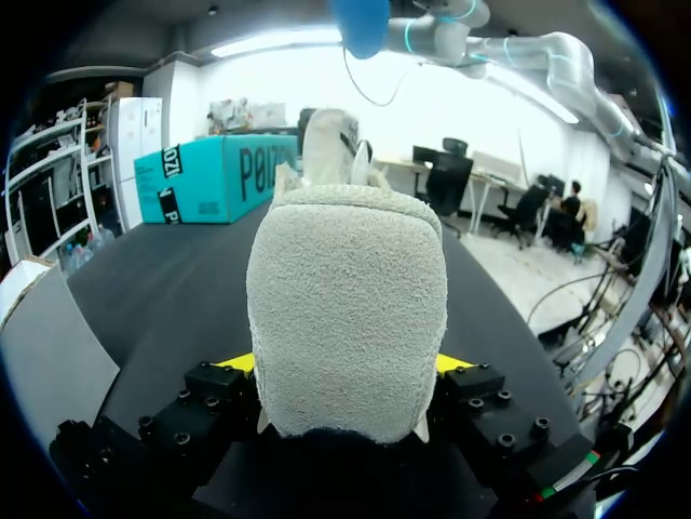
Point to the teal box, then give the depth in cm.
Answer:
[211,173], 31.5 cm

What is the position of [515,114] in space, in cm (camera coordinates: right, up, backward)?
(269.8, 243.7, -227.4)

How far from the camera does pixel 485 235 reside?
2.701 m

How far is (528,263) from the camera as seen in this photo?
209.8 cm

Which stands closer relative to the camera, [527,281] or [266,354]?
[266,354]

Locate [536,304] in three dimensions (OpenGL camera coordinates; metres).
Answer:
(1.632, -0.330, -1.454)

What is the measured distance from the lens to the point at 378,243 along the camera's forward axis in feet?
0.193

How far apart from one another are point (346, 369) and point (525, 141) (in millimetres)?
4356

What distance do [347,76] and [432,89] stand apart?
46.57 inches

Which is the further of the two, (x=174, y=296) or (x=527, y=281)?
(x=527, y=281)

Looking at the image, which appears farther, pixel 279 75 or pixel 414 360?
pixel 279 75

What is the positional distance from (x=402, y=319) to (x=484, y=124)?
3813mm

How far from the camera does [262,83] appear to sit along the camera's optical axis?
2285 millimetres

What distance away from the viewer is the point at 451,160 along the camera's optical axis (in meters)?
1.850

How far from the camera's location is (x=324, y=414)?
0.061 m

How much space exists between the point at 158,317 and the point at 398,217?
225mm

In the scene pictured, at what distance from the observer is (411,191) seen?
3126 millimetres

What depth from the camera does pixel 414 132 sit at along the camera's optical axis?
2.645m
